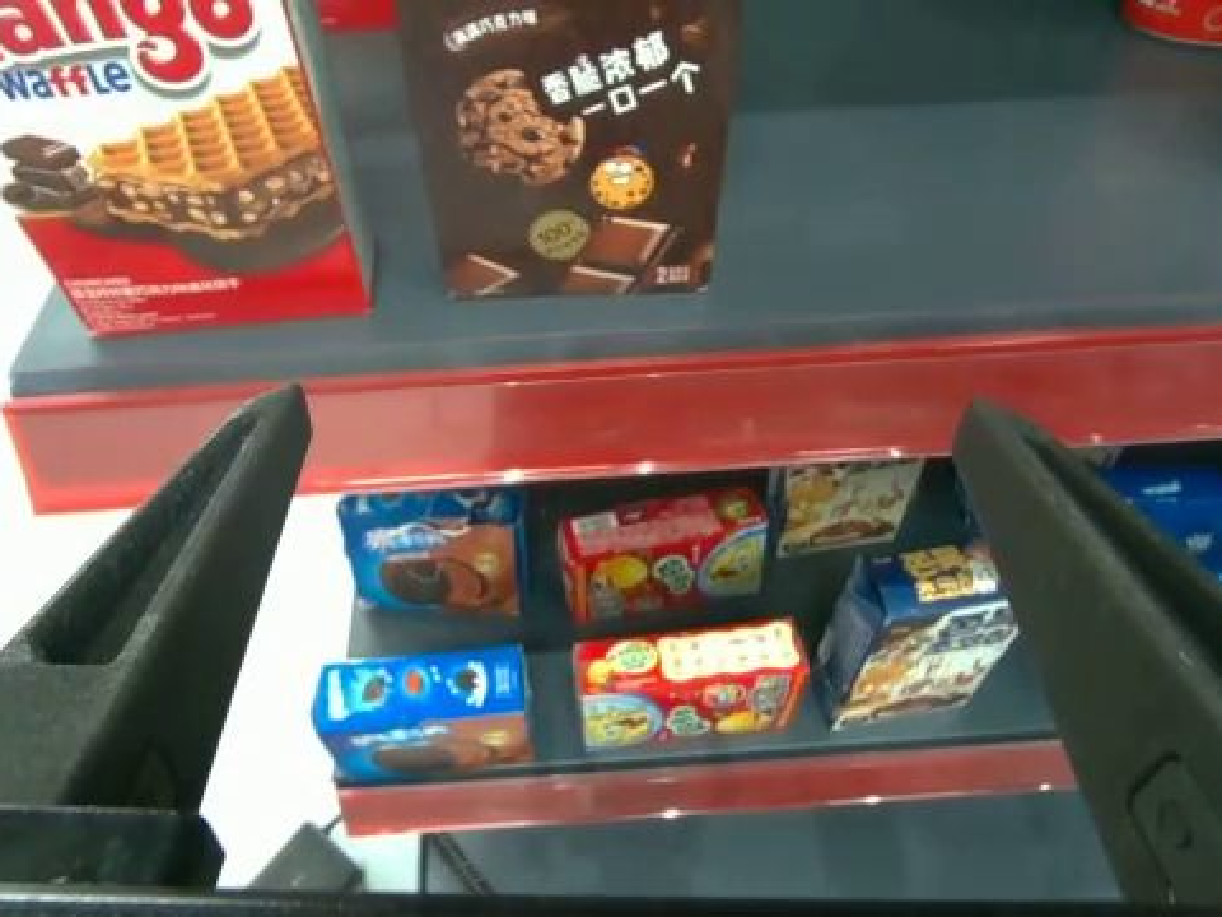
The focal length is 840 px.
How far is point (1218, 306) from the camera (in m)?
0.25
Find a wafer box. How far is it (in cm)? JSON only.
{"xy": [171, 166], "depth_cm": 21.7}
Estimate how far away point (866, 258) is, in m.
0.26
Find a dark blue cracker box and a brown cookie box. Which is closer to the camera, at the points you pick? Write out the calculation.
Dark blue cracker box: at (416, 714), depth ≈ 47.8 cm
Brown cookie box: at (574, 90), depth ≈ 20.4 cm
Depths: 20.4 < 47.8
Answer: brown cookie box
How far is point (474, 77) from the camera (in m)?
0.20
